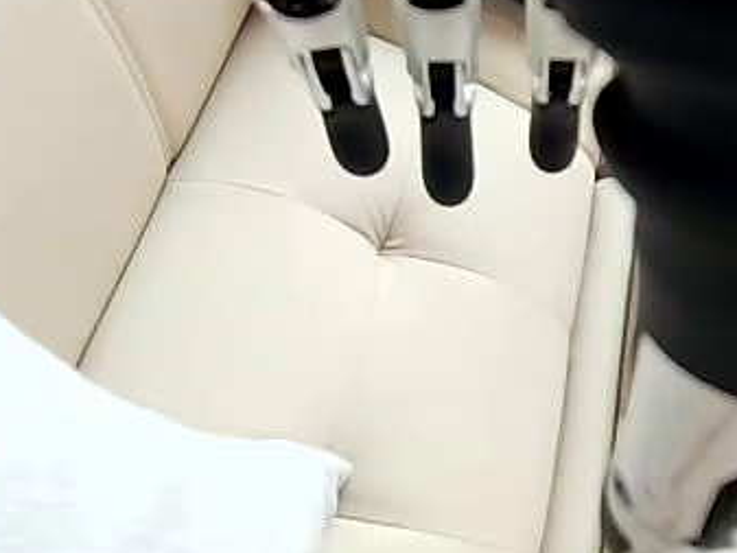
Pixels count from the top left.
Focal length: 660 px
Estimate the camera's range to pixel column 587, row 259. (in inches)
Approximately 26.1 in.
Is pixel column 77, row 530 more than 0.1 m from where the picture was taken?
Yes.
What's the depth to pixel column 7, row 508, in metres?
Approximately 0.209 m.
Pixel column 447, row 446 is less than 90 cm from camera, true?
Yes.
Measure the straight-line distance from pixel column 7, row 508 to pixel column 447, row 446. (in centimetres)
Approximately 35.1 cm.
